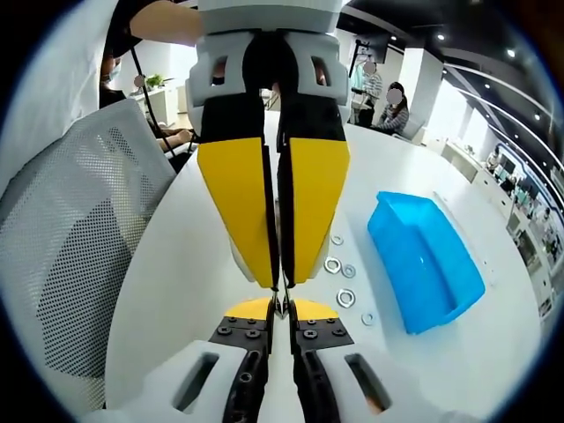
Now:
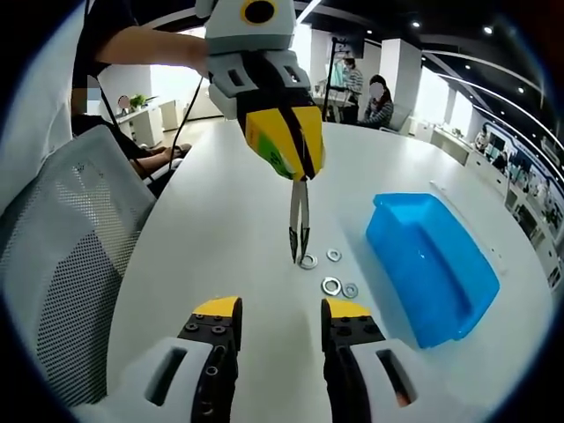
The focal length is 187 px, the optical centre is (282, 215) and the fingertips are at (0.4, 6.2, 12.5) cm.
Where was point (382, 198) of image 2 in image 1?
[384, 195]
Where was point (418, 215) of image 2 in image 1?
[417, 218]
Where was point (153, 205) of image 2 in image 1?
[171, 182]
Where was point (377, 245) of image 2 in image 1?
[376, 236]
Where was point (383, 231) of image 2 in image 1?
[383, 224]
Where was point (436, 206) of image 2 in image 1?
[434, 211]
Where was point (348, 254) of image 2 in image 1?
[350, 240]
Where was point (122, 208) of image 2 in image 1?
[141, 180]
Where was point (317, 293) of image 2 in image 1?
[321, 270]
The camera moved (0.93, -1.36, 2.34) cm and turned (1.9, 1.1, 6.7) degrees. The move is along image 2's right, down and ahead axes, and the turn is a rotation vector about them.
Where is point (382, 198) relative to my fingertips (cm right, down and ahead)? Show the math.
Same point in image 1: (384, 195)
Lens distortion: too large to triangulate
Estimated depth ≈ 17.9 cm
Right of the camera ≈ 10.6 cm
Down from the camera ≈ -1.8 cm
Offset = (right, down, depth) - fingertips = (10.6, -1.8, 17.9) - (0.4, 6.2, 12.5) = (10.2, -8.0, 5.4) cm
Between the fingers? no
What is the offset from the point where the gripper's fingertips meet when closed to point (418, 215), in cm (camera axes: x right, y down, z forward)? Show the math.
Same point in image 1: (417, 218)
Lens distortion: too large to triangulate
Estimated depth ≈ 21.3 cm
Right of the camera ≈ 19.0 cm
Down from the camera ≈ -0.1 cm
Offset = (right, down, depth) - fingertips = (19.0, -0.1, 21.3) - (0.4, 6.2, 12.5) = (18.6, -6.3, 8.8) cm
Between the fingers? no
